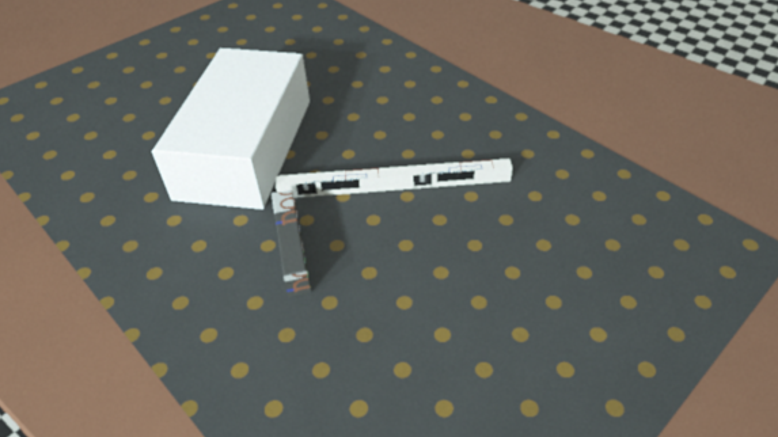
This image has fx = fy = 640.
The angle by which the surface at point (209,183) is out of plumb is 0°.
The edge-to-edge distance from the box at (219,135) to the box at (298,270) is 1.1 centimetres.
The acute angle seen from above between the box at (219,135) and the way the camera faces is 12°.
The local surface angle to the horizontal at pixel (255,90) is 0°.
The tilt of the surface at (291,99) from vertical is 0°.
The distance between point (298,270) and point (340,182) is 8.5 centimetres.
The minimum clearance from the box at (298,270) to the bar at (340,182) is 1.4 centimetres.
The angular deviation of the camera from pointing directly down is 43°.
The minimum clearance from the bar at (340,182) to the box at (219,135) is 0.5 centimetres.
